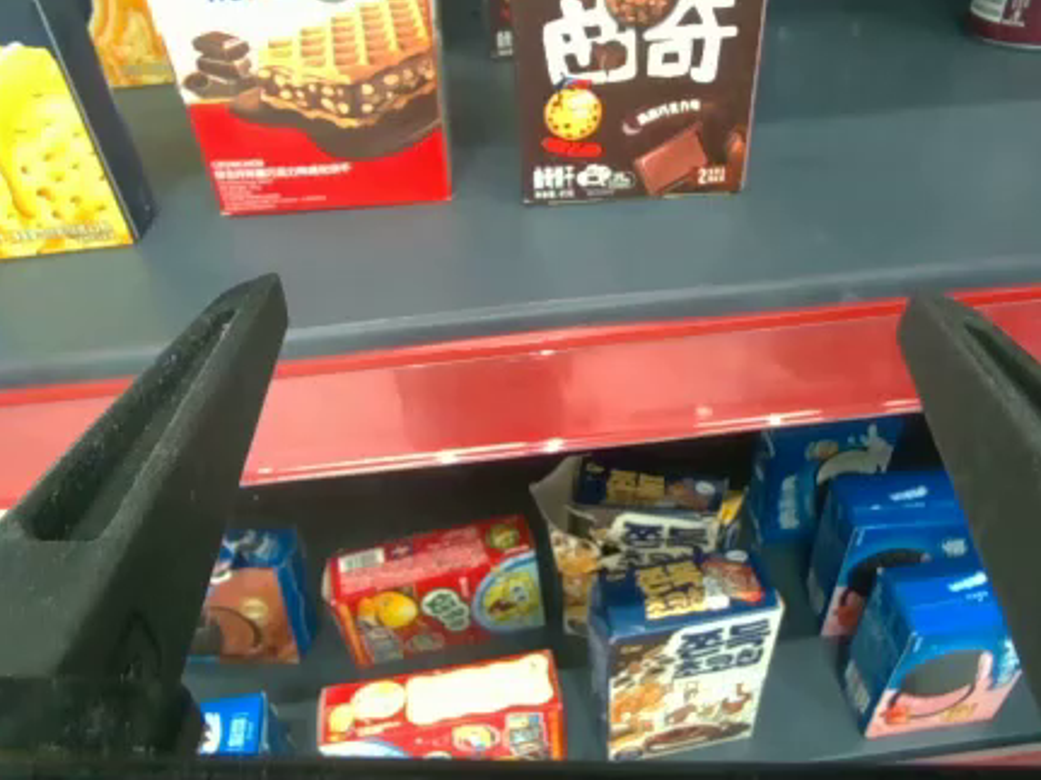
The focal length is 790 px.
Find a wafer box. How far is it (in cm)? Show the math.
Pixel: (300, 56)
Endpoints: (171, 65), (439, 45)
Span in the image = sqrt((439 - 171)**2 + (65 - 45)**2) = 269 px
Physical span ~ 9.9 cm
Distance = focal length * physical span / span in the image = 790 * 9.9 / 269 = 29.1 cm
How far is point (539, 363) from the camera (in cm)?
26.3
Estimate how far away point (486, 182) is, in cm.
34.0
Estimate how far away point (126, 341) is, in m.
0.266
